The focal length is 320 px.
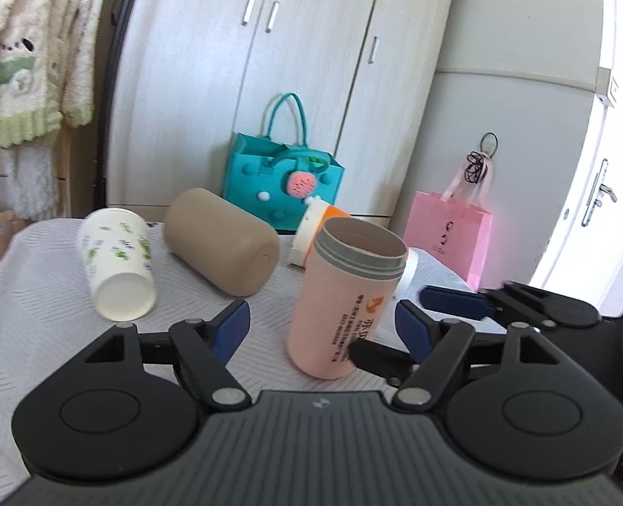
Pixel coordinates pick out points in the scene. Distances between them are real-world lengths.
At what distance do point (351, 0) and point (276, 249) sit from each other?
2.982 feet

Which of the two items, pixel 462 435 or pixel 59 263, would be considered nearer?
pixel 462 435

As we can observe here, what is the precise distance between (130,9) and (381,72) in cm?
81.0

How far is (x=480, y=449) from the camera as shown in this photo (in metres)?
0.042

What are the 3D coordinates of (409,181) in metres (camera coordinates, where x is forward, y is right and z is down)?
(1.196, 0.393, -0.284)

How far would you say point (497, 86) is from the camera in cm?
78.5

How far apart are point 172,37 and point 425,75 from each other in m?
0.889

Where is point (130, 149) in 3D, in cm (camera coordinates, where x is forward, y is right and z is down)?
(72.2, -49.6, -27.3)

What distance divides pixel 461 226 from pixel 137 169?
0.953 metres

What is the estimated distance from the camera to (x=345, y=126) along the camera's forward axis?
97.2cm

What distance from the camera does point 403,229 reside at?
120.4 centimetres

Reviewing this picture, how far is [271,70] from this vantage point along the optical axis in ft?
2.557

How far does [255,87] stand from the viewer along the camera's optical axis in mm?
788

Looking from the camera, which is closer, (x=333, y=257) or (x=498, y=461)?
(x=498, y=461)

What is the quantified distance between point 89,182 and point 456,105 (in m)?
1.319

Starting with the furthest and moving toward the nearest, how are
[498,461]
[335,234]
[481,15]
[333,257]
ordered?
1. [481,15]
2. [335,234]
3. [333,257]
4. [498,461]

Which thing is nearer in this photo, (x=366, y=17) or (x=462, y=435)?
(x=462, y=435)

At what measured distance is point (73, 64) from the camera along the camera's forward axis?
0.485 metres

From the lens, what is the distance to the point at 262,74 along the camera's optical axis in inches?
30.59

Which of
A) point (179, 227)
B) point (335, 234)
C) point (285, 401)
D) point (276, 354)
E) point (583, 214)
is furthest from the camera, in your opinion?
point (583, 214)

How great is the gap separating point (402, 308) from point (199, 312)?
0.185 m

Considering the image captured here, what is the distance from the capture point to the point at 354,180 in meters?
1.095

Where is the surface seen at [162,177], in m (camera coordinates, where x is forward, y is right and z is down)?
(0.803, -0.423, -0.208)
